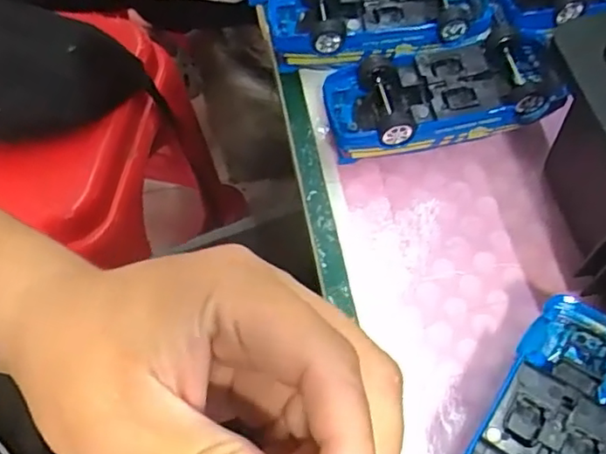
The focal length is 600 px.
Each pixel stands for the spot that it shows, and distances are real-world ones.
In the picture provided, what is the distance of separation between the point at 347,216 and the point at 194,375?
0.18 m

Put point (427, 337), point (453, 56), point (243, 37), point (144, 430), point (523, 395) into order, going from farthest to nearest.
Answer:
point (243, 37), point (453, 56), point (427, 337), point (523, 395), point (144, 430)

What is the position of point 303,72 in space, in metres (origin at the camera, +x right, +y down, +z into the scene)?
(0.000, -0.100, 0.385)

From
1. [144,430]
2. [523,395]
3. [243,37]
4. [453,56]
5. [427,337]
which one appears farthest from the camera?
[243,37]

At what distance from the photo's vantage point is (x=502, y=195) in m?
0.35

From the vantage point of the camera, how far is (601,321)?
278 millimetres

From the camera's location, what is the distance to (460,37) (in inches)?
14.39

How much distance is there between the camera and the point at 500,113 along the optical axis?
1.087ft

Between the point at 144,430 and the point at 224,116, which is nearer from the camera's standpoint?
the point at 144,430

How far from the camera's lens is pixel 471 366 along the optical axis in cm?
29.8

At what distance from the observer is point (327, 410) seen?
5.88 inches

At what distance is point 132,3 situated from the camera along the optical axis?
0.85 metres

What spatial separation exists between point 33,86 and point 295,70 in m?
0.36

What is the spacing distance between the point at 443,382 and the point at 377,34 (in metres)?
0.20

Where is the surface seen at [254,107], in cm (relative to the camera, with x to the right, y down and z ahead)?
(-10.2, -25.0, 125.5)

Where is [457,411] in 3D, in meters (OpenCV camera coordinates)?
(0.074, 0.088, 0.286)

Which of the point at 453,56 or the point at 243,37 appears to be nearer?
the point at 453,56

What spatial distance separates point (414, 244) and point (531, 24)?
0.16m

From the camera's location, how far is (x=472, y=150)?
0.36 meters

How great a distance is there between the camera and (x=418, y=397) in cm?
29.0

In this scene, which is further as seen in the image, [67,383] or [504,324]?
[504,324]

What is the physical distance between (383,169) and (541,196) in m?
0.09

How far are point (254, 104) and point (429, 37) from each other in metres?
0.91
